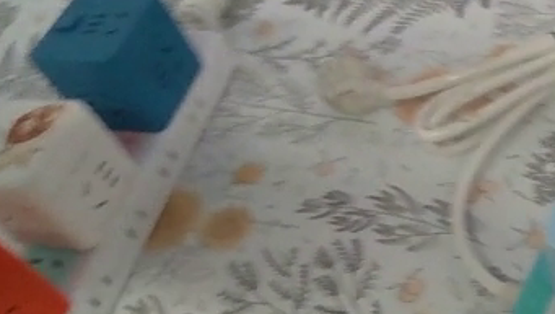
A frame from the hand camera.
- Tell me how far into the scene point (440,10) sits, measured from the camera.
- Its depth is about 467 millimetres.
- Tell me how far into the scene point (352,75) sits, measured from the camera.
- Point (352,75) sits about 410 millimetres away.
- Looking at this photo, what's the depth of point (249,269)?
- Roughly 387 millimetres.
